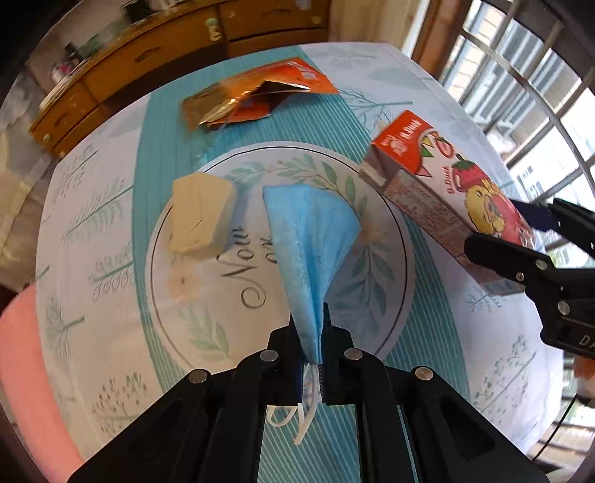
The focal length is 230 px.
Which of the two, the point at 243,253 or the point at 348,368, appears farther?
the point at 243,253

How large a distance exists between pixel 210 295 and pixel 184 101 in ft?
0.644

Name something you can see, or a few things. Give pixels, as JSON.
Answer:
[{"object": "pink seat", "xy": [34, 371]}, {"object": "blue face mask", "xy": [311, 237]}, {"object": "cream-coloured wad", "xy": [199, 214]}]

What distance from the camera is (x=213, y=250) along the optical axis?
0.128 meters

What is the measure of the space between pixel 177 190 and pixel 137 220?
4.9 centimetres

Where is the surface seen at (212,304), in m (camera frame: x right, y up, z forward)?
(-0.056, -0.030, 0.127)

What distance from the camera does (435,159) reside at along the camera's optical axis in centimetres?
9.2

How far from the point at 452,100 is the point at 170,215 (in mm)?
309

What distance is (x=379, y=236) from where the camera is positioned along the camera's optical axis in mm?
137

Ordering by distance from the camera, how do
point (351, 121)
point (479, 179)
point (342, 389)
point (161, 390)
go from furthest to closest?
point (351, 121) → point (161, 390) → point (479, 179) → point (342, 389)

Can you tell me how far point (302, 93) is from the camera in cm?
17.0

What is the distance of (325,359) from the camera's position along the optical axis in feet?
0.260

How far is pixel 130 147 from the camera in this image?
0.161 metres

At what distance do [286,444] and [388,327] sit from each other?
3.88 inches

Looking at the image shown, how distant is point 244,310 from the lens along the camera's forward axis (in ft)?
0.415

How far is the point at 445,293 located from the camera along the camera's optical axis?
0.421ft

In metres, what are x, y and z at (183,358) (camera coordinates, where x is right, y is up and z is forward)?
(-0.077, -0.065, 0.118)

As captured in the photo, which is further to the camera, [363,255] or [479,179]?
[363,255]
